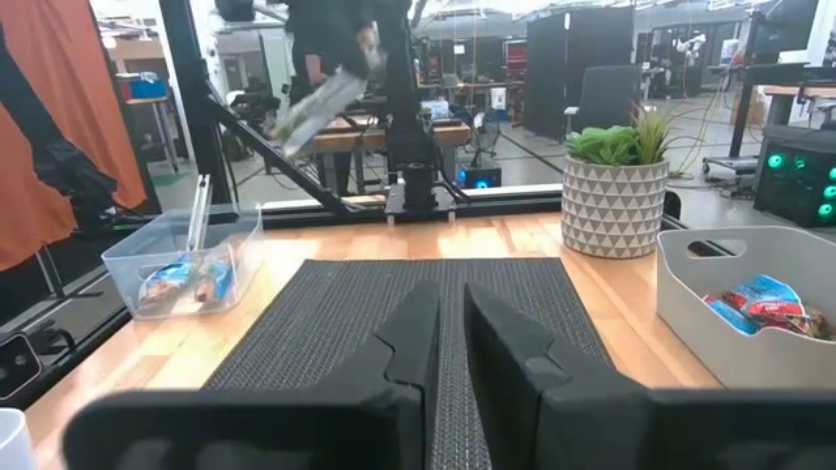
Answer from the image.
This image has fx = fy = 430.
Q1. Relative to my fingertips, how far to the side is the pale grey opaque bin located at [773, 358], in cm?
A1. 22.6 centimeters to the right

Q2. how much further forward from the fingertips to the pale grey opaque bin located at [773, 358]
Answer in cm.
A2. 13.5 centimeters

Q3. How far above or below the gripper's pointing line is the pale grey opaque bin located at [773, 358] in the wrist camera image, in cm?
A3. 11.9 centimeters down

